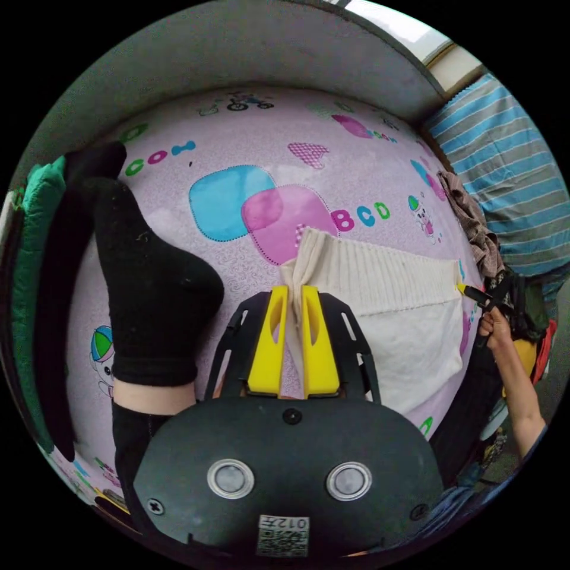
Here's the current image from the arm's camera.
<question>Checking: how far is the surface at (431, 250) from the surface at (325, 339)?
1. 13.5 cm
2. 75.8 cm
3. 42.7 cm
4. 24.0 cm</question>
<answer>3</answer>
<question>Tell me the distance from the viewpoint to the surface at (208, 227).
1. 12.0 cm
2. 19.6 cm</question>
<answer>2</answer>
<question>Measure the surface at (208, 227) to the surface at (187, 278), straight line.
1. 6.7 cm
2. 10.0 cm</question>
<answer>2</answer>
